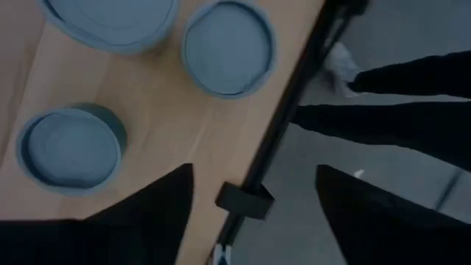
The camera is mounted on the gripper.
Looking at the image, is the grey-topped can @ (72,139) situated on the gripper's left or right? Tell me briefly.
Confirmed: left.
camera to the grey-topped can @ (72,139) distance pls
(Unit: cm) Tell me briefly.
About 17.1cm.
